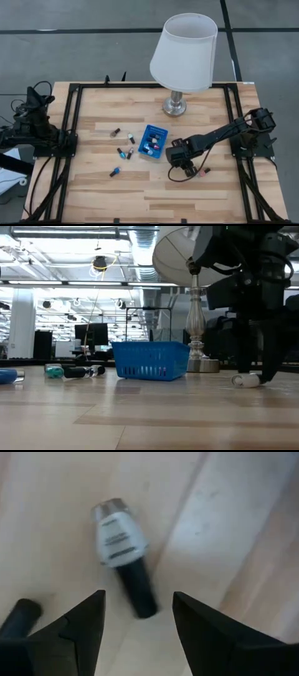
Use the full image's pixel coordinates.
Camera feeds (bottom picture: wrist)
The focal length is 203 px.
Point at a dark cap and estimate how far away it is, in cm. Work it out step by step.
Position in the image: (20, 615)
Edges: (8, 615), (30, 630)
Size in the image = √((30 − 8)² + (630 − 615)²) = 27 px
Actual size ≈ 1.5 cm
Depth = focal length × actual size / size in the image = 203 × 1.5 / 27 = 11.3 cm
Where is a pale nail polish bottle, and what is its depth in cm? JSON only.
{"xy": [119, 536], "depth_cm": 9.8}
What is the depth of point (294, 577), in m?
0.113
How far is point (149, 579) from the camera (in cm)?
11.4
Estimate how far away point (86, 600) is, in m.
0.088
